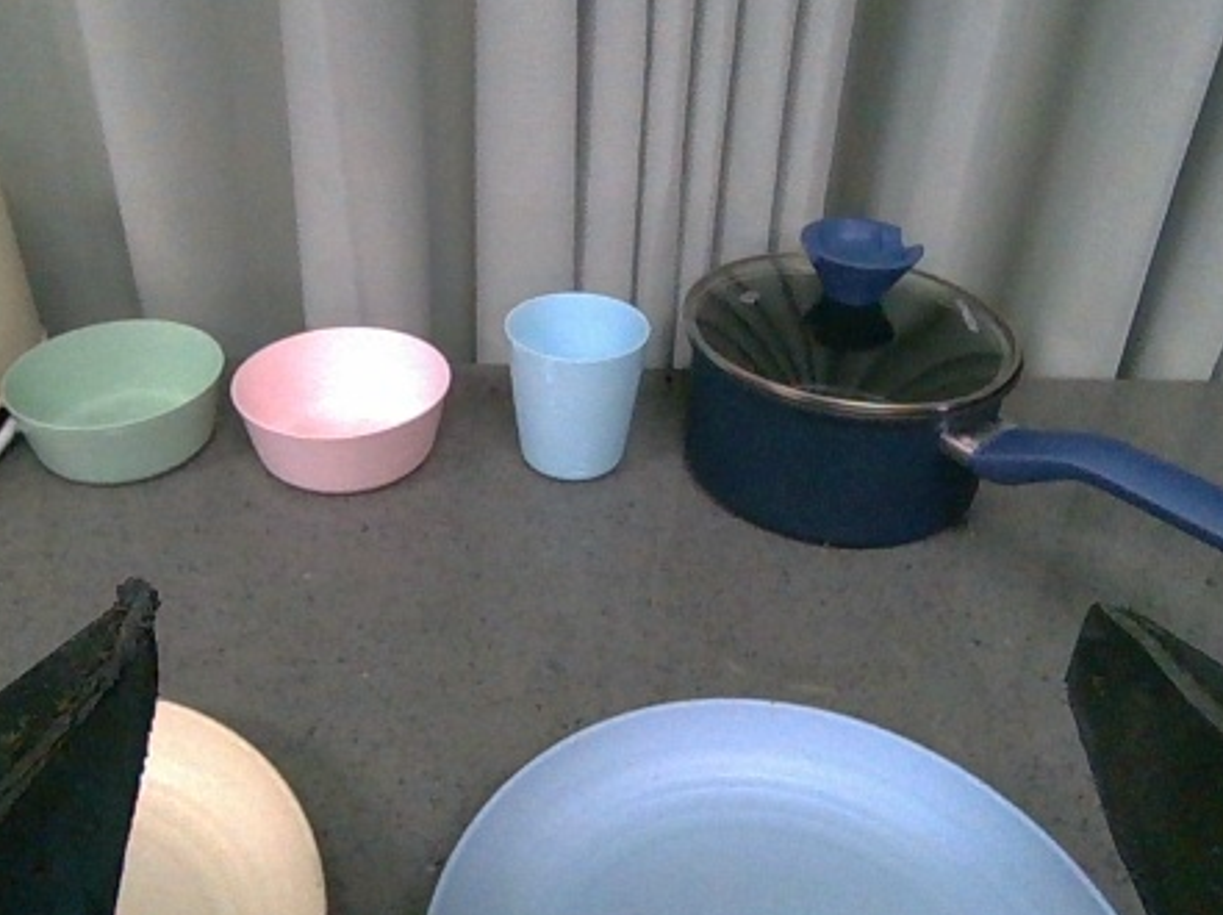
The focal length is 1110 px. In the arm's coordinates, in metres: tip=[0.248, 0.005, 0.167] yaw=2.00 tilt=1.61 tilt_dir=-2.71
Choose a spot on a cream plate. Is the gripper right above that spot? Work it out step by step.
Cream plate: at (223, 888)
Going straight down, the gripper lands: below the picture
Gap right in the picture ≈ -0.112 m
Gap up in the picture ≈ 0.167 m
Picture right, in the arm's axes = (cos(yaw), sin(yaw)) = (cos(2.00), sin(2.00)) = (-0.416, 0.909)
Picture up, in the arm's axes = (-sin(yaw), cos(yaw)) = (-0.909, -0.416)
Move = gap right × picture right + gap up × picture up = -0.112 × (-0.416, 0.909) + 0.167 × (-0.909, -0.416) = (-0.105, -0.171) m
Goal = tip + move = (0.248, 0.005) + (-0.105, -0.171) = (0.143, -0.166) m
Distance to move = √((-0.105)² + (-0.171)²) = 0.201 m
Lined up (within 0.02 m)? 0.201 ≥ 0.02, so no
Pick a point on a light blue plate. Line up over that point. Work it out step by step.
Light blue plate: at (791, 888)
Going straight down, the gripper lands: below the picture
Gap right in the picture ≈ 0.080 m
Gap up in the picture ≈ 0.177 m
Picture right, in the arm's axes = (cos(yaw), sin(yaw)) = (cos(2.00), sin(2.00)) = (-0.416, 0.909)
Picture up, in the arm's axes = (-sin(yaw), cos(yaw)) = (-0.909, -0.416)
Move = gap right × picture right + gap up × picture up = 0.080 × (-0.416, 0.909) + 0.177 × (-0.909, -0.416) = (-0.194, -0.001) m
Goal = tip + move = (0.248, 0.005) + (-0.194, -0.001) = (0.054, 0.004) m
Distance to move = √((-0.194)² + (-0.001)²) = 0.194 m
Already lined up (within 0.02 m)? 0.194 ≥ 0.02, so no
